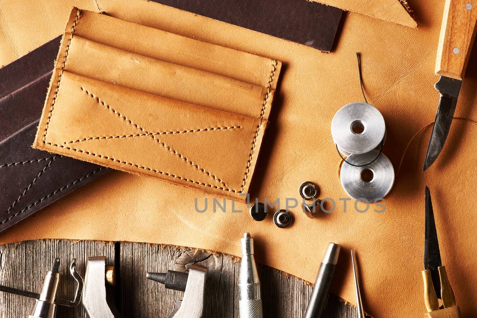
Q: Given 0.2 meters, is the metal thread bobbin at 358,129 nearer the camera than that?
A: no
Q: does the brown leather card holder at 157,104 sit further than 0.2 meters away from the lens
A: yes
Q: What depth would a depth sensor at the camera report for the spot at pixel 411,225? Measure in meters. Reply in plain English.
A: Its depth is about 0.357 meters.
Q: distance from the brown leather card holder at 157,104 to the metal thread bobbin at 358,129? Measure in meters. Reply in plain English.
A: I get 0.092 meters.
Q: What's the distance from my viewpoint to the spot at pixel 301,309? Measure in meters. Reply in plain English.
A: Maybe 0.359 meters.
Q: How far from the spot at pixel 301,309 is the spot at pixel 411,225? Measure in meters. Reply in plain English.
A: I get 0.065 meters.
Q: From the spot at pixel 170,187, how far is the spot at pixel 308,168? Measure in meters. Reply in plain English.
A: I'd say 0.066 meters.
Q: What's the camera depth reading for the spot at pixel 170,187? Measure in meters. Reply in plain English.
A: The spot at pixel 170,187 sits about 0.360 meters away.
